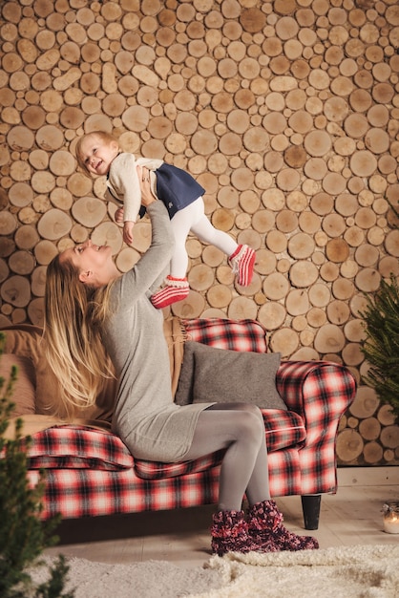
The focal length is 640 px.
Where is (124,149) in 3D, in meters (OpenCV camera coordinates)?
(-0.39, -0.78, 3.37)

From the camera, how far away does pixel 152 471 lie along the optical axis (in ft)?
7.41

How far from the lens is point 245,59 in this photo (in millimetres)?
3471

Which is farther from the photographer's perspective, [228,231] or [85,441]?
[228,231]

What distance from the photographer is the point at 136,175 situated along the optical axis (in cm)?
240

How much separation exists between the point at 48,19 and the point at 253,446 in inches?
98.4

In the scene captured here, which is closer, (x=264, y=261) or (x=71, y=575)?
(x=71, y=575)

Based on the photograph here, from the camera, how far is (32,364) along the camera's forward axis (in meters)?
2.80

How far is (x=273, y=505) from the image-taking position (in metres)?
2.19

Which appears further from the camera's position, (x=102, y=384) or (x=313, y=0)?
(x=313, y=0)

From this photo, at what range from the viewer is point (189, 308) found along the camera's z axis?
133 inches

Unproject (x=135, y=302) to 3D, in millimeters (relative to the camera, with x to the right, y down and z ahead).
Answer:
(-225, 12, 2238)

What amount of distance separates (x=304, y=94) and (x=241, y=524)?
235cm

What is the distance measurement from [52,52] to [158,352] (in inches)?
76.4

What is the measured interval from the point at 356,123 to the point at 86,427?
2275mm

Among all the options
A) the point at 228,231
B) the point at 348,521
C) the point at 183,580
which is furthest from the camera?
the point at 228,231

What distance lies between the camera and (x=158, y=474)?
227 centimetres

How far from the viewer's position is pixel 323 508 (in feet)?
9.34

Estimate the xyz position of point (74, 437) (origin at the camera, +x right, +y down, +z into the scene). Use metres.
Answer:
(-0.43, 0.48, 2.22)

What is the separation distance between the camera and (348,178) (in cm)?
352

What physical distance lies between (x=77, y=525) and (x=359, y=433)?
1.57 meters

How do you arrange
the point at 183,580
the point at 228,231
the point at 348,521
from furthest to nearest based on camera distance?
the point at 228,231, the point at 348,521, the point at 183,580

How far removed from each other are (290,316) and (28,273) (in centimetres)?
139
